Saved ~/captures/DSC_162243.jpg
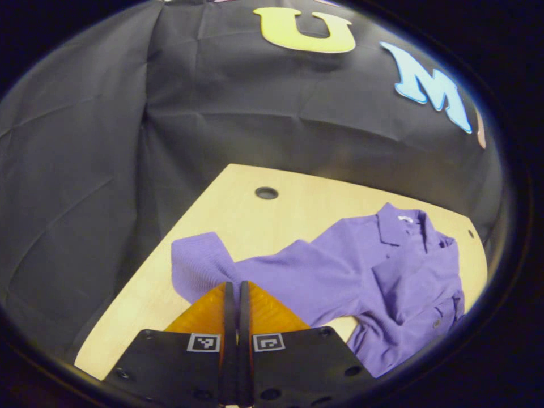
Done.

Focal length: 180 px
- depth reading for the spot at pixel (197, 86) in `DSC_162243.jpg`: 471 millimetres.
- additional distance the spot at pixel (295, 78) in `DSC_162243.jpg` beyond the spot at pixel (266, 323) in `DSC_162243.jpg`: 334 millimetres.
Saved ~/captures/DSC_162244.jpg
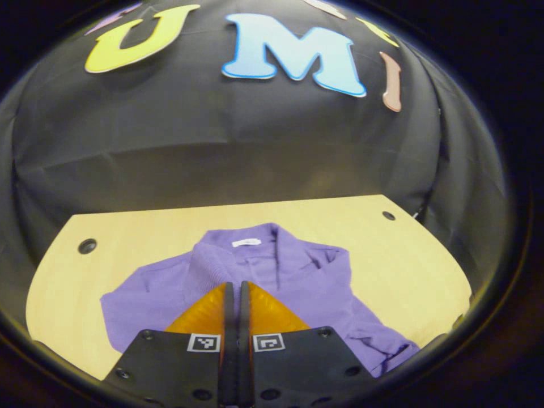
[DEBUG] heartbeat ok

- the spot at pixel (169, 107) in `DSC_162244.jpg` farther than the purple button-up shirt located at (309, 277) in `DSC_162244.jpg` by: 64 millimetres.
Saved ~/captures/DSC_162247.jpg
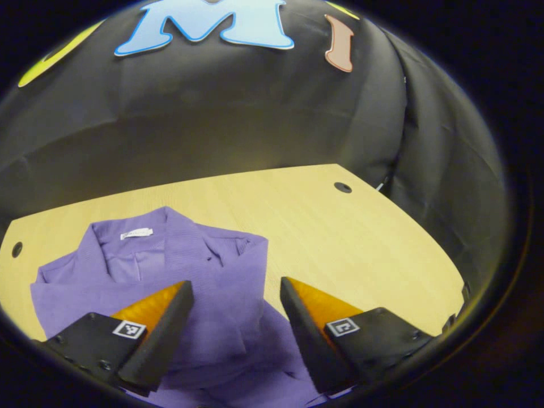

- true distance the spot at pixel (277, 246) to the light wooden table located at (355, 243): 143 millimetres.
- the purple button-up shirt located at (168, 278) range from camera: 170 millimetres.
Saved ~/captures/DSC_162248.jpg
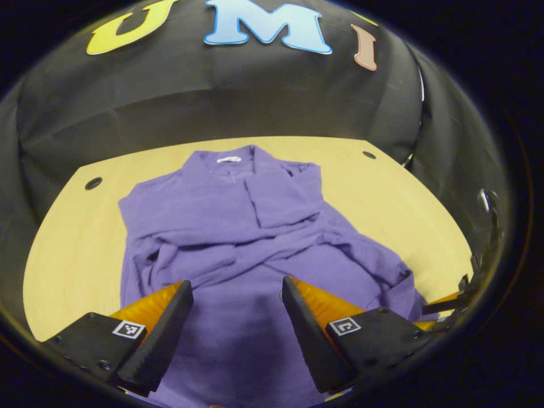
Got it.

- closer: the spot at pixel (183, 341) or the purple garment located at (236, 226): The spot at pixel (183, 341).
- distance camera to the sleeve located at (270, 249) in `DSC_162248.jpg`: 211 millimetres.
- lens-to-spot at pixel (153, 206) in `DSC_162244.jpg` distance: 418 millimetres.
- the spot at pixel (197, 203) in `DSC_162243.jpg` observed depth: 388 millimetres.
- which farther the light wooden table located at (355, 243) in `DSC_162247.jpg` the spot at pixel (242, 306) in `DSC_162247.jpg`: The light wooden table located at (355, 243) in `DSC_162247.jpg`.
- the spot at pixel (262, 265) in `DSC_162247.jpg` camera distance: 211 millimetres.
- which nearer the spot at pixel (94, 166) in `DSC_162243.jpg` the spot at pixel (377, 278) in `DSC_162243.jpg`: The spot at pixel (377, 278) in `DSC_162243.jpg`.
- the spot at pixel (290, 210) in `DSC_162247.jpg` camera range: 334 millimetres.
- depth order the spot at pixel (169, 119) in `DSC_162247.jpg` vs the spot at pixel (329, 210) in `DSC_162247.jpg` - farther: The spot at pixel (329, 210) in `DSC_162247.jpg`.
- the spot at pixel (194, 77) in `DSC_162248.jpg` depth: 339 millimetres.
